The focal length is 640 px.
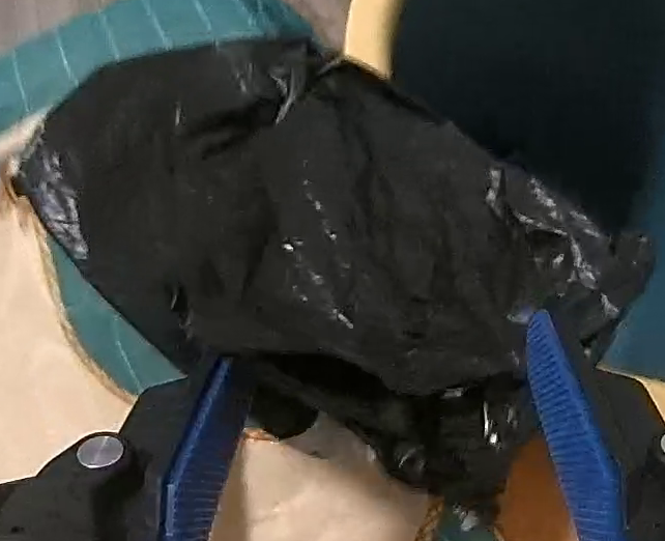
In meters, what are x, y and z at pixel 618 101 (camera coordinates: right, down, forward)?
(0.184, -0.106, 0.371)

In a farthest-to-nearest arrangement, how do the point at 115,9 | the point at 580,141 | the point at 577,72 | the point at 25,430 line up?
the point at 580,141 > the point at 577,72 > the point at 115,9 > the point at 25,430

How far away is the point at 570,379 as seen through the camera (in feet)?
0.29

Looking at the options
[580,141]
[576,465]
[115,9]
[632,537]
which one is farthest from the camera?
[580,141]

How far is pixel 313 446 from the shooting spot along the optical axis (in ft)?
0.61

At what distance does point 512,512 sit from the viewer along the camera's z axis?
17.8 cm

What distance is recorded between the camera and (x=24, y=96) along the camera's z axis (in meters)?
0.21

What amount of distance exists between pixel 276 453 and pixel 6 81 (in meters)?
0.16

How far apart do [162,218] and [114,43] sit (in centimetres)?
13.3

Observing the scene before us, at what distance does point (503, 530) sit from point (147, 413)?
129 millimetres

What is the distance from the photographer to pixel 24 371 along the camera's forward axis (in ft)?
0.64

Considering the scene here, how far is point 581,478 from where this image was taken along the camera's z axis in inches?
3.15

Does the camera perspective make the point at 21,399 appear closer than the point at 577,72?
Yes

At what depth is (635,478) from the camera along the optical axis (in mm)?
70

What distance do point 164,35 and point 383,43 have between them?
84 millimetres

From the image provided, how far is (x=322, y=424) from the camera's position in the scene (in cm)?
18.9

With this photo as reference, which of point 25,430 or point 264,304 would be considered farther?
point 25,430

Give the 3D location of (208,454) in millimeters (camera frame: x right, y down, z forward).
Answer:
(-18, 27, 88)

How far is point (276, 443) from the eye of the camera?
7.42 inches

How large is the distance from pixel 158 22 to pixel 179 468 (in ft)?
0.64

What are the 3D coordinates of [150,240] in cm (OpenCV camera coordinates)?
(-3.5, -0.5, 11.8)

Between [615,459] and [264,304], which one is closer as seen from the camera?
[615,459]

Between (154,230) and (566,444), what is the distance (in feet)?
0.27
